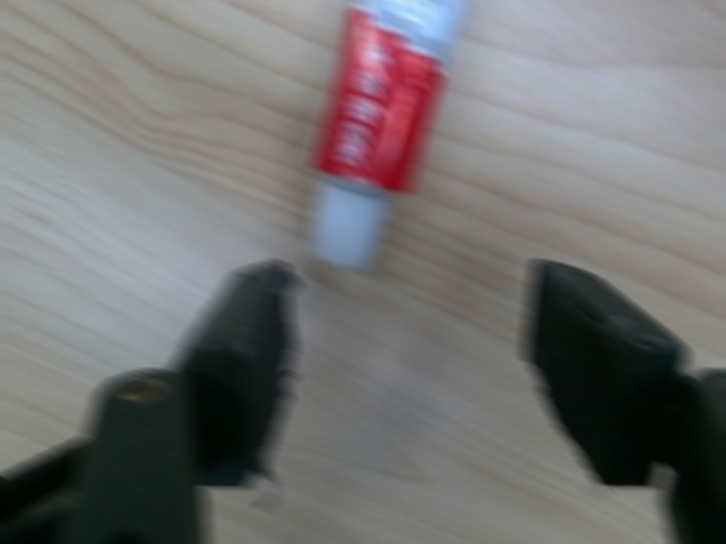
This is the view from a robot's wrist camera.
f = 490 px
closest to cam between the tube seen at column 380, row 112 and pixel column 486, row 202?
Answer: tube seen at column 380, row 112
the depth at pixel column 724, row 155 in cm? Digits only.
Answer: 11.5
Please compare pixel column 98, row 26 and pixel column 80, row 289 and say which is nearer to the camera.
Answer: pixel column 98, row 26
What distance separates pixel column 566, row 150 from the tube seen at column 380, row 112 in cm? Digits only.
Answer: 5.0
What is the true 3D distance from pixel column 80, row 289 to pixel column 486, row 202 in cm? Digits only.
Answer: 10.4
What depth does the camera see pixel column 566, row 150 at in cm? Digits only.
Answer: 11.4
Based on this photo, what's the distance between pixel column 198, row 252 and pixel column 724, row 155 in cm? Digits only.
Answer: 12.9
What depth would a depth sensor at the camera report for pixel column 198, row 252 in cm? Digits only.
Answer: 12.2
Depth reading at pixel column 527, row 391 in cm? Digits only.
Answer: 13.7
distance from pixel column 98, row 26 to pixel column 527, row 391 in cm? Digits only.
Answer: 13.7
